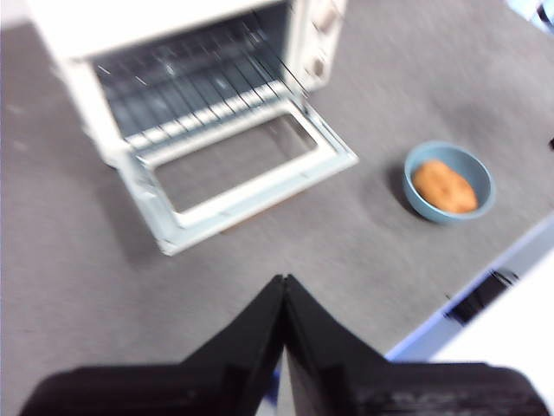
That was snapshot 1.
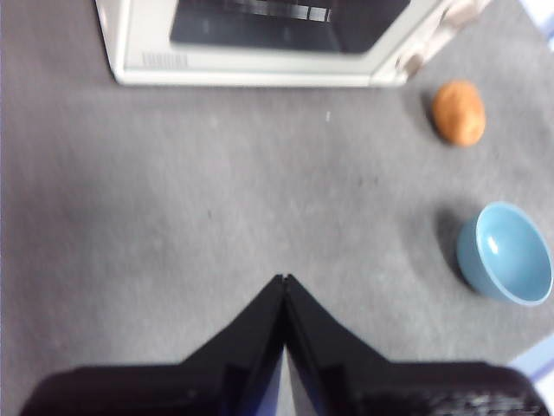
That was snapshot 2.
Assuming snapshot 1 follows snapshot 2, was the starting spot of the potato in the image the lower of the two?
no
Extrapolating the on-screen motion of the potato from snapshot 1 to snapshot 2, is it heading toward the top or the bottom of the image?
the top
